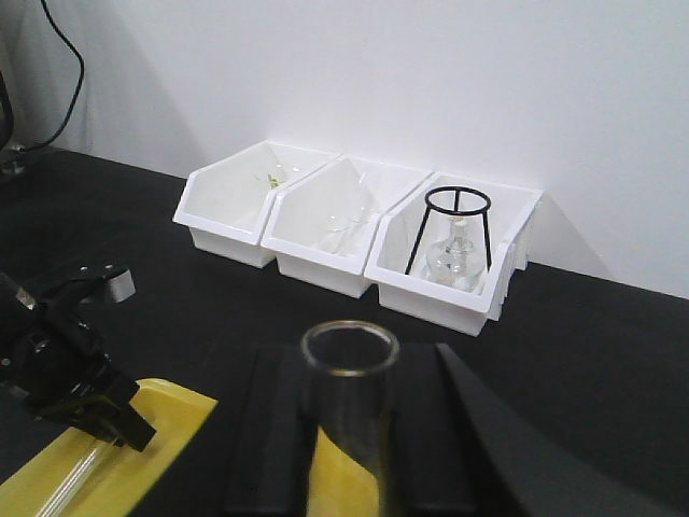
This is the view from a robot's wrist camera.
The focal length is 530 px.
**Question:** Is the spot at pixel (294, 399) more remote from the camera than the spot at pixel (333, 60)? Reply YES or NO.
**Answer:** NO.

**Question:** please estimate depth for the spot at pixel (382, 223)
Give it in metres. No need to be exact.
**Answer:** 0.66 meters.

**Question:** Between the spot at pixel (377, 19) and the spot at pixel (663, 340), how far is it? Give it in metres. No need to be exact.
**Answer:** 0.55 meters.

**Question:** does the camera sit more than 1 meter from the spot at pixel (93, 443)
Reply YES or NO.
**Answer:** NO.

